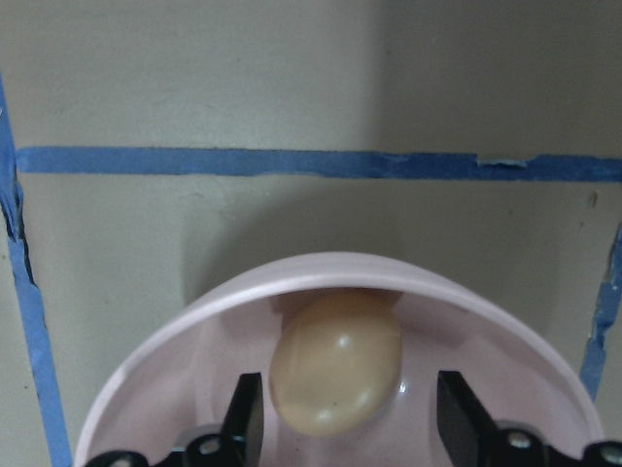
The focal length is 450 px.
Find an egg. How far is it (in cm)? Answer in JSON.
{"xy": [335, 365], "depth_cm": 15.1}
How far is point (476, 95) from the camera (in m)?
0.16
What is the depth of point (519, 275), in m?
0.18
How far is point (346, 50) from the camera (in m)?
0.15
